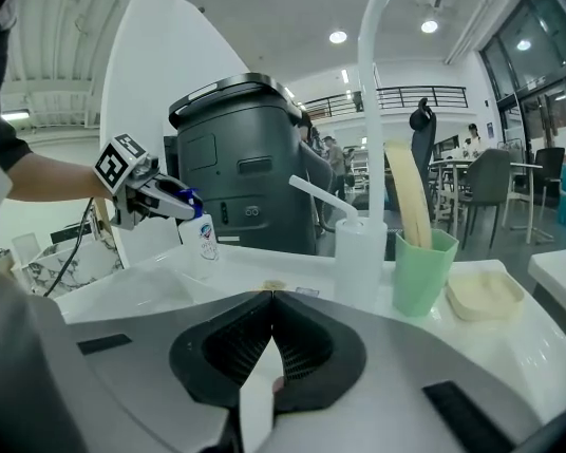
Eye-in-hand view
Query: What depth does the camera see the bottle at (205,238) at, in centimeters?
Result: 27.5 centimeters
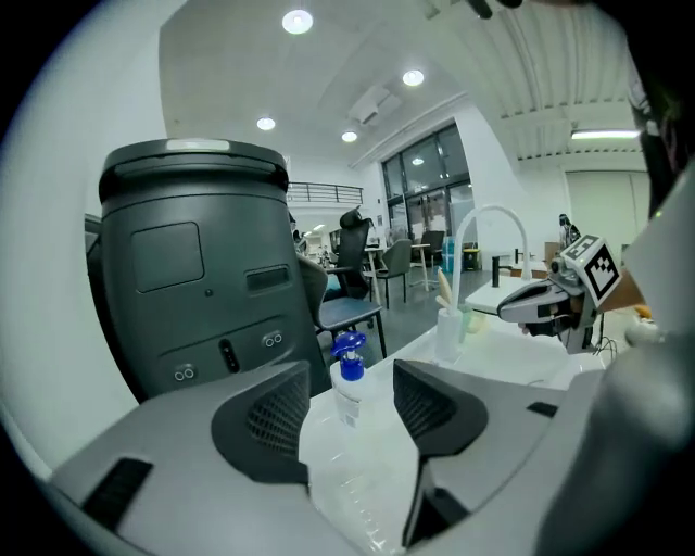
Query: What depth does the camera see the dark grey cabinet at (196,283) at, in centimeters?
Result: 27.4 centimeters
